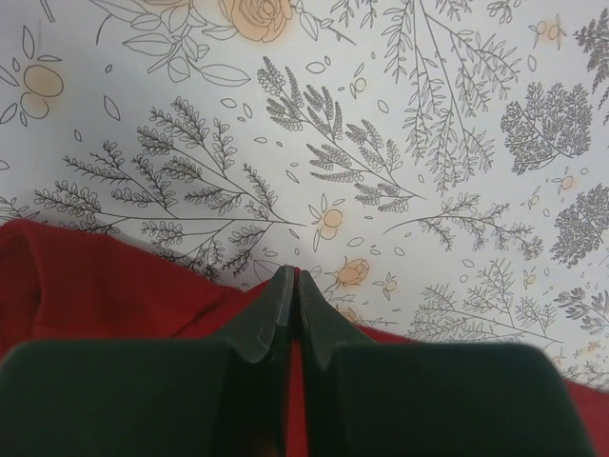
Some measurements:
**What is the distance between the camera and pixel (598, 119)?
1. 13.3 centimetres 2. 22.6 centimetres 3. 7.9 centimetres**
2

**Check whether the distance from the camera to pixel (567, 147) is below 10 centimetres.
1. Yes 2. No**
2

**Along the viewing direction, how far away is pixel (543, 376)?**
3.2 centimetres.

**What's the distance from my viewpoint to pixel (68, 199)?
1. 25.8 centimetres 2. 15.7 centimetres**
2

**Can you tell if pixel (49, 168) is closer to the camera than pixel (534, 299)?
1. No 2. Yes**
2

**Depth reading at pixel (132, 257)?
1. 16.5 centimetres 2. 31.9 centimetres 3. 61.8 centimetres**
1

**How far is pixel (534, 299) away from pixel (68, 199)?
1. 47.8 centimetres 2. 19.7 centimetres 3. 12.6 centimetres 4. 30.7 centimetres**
4

